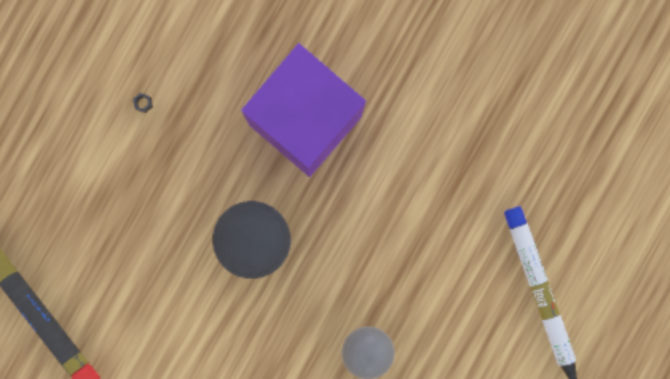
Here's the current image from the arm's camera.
### Can you tell how far the pen near (541, 293) is from the camera? No need to be exact. Say it as you would aloud.
Forty-two centimetres

### Can you tell how far the point at (622, 341) is from the camera? No need to be exact. Say it as you would aloud.
Forty-three centimetres

### Can you tell how far the marker near (32, 309) is from the camera? No need to be exact. Say it as you would aloud.
Forty-two centimetres

### Can you tell how far the nut near (136, 102) is from the camera? No need to be exact. Say it as you would aloud.
Forty-four centimetres

### Can you tell how far the point at (286, 234) is from the camera? No need to be exact. Say it as you would aloud.
Forty-one centimetres

### Can you tell how far the ball near (367, 352) is from the camera? No need to be exact. Say it as you would aloud.
Forty centimetres

### How far is the block near (303, 110) from me, looking through this camera? No need to be exact. Say it as you would aloud.
Forty centimetres

### Estimate the distance from the camera to the point at (552, 123). No need to be exact. Say it as you would aloud.
Forty-four centimetres

